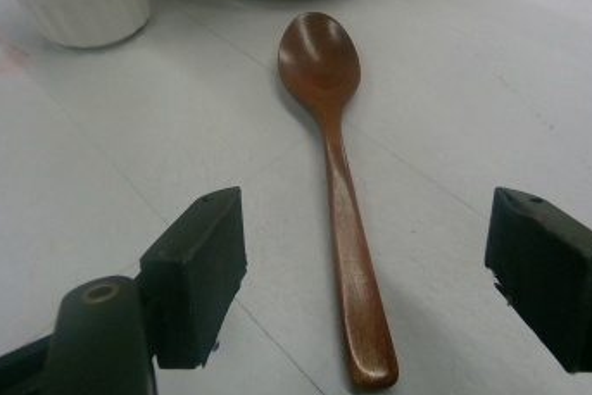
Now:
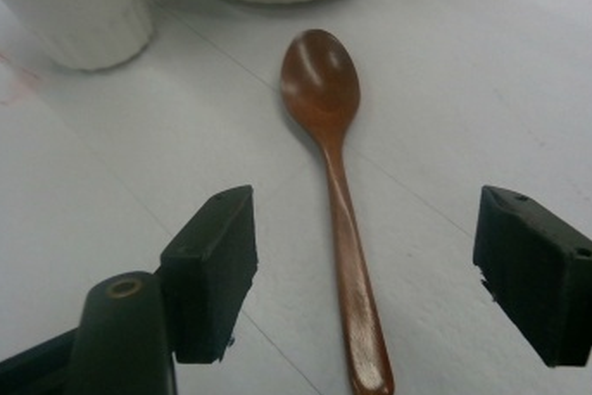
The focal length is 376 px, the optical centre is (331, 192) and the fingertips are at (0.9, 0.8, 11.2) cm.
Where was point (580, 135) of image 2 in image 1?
[591, 120]
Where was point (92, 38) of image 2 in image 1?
[85, 11]
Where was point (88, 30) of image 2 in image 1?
[82, 1]
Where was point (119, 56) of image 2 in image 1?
[114, 34]
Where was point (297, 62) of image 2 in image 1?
[296, 40]
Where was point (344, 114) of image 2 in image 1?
[343, 92]
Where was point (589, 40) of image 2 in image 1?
[591, 36]
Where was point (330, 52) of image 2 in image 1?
[330, 32]
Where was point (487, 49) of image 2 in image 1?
[489, 40]
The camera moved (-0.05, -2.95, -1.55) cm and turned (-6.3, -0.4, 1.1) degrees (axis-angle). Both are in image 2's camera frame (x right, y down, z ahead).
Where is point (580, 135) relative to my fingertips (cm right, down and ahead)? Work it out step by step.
Match in image 1: (591, 120)
Lens distortion: small
With the camera's turn undone = (591, 120) rotated by (6.3, 0.4, -1.1) degrees = (601, 70)
Parallax in y = 70 - 135 = -65 px
Pixels from centre = 70 - 192 = -122 px
Depth = (focal length × move down - pixels from centre × move ahead) / parallax = (376 × (-2.95) - (-122) × (-1.55)) / (-65) = (-1109.2 - 189.1) / (-65) = -1298.3 / (-65) = 20.0 cm
Right of the camera ≈ 13.4 cm
Down from the camera ≈ -3.1 cm
Offset = (right, down, depth) - fingertips = (13.4, -3.1, 20.0) - (0.9, 0.8, 11.2) = (12.5, -3.9, 8.8) cm
Between the fingers? no
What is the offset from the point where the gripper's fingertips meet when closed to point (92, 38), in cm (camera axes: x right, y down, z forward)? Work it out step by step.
Match in image 1: (85, 11)
Lens distortion: small
With the camera's turn undone = (85, 11) rotated by (6.3, 0.4, -1.1) degrees = (70, -37)
Parallax in y = -37 - 38 = -75 px
Pixels from centre = -37 - 192 = -229 px
Depth = (focal length × move down - pixels from centre × move ahead) / parallax = (376 × (-2.95) - (-229) × (-1.55)) / (-75) = (-1109.2 - 354.95) / (-75) = -1464.15 / (-75) = 19.5 cm
Right of the camera ≈ -12.6 cm
Down from the camera ≈ -8.1 cm
Offset = (right, down, depth) - fingertips = (-12.6, -8.1, 19.5) - (0.9, 0.8, 11.2) = (-13.5, -8.9, 8.3) cm
Between the fingers? no
